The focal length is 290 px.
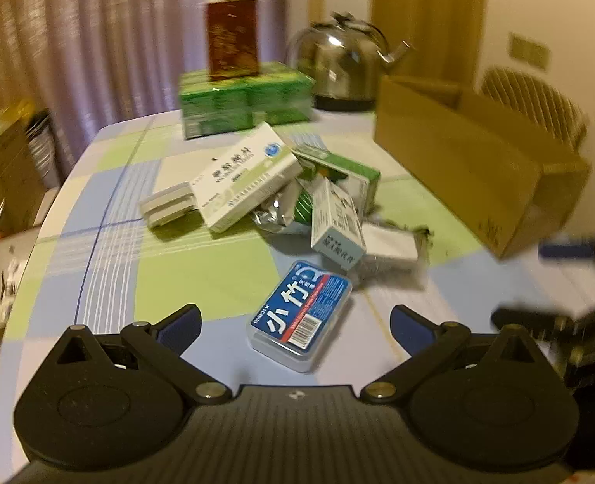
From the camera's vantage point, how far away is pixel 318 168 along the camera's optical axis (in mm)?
347

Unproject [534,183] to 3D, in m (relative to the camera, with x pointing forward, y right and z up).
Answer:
(0.215, 0.238, 0.058)

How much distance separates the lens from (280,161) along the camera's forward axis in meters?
0.295

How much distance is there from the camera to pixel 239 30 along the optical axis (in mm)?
438

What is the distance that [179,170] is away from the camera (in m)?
0.426

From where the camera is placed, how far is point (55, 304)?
23.5cm

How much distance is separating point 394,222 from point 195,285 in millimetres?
239

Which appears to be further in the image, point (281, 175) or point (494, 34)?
point (494, 34)

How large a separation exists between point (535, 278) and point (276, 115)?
1.717ft

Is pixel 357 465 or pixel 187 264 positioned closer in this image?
pixel 357 465

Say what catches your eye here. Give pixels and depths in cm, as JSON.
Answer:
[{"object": "checked tablecloth", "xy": [208, 268], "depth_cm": 28.6}, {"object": "blue-labelled plastic case", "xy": [301, 315], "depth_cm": 21.0}]

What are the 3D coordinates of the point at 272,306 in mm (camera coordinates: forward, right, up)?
(215, -19, -49)

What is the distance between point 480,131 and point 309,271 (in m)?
0.251

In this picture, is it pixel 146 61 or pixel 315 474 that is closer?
pixel 315 474

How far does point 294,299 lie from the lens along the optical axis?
220 millimetres

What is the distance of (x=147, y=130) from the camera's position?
1.828 feet

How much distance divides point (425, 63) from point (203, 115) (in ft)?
2.402

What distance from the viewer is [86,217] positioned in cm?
34.3
